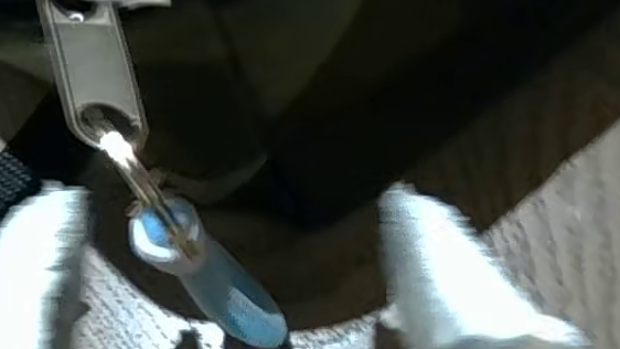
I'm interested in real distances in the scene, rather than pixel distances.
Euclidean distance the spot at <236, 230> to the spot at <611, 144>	11.4 centimetres
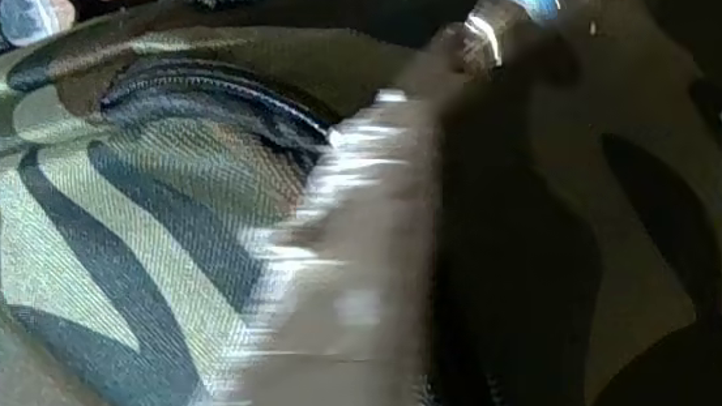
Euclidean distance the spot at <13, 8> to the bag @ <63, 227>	39.6 centimetres
